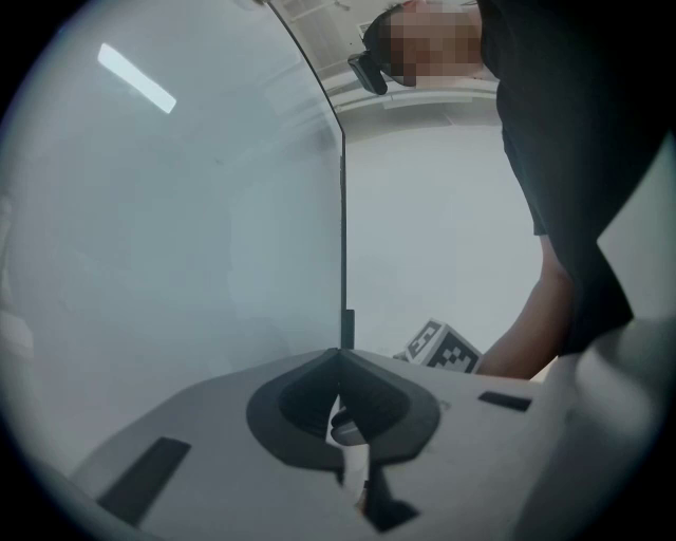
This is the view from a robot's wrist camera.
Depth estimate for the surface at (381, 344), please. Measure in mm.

~758 mm

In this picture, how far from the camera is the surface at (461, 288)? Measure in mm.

~686 mm

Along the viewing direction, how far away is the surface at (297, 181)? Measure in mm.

~195 mm

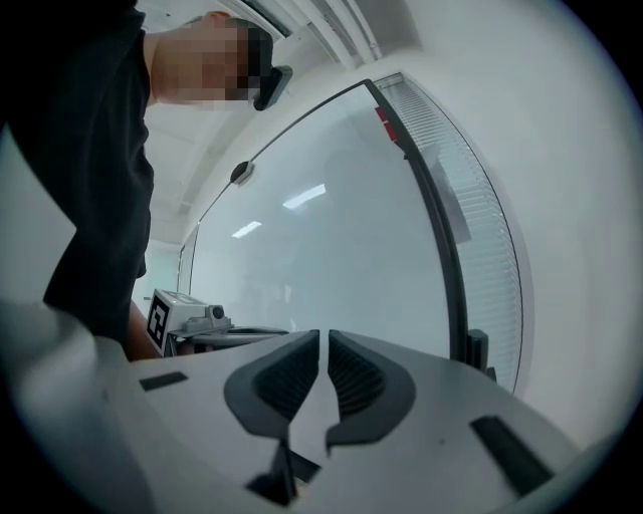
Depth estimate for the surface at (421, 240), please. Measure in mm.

~170 mm

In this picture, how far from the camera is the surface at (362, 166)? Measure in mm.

~235 mm

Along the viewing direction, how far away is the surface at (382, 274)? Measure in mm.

~191 mm

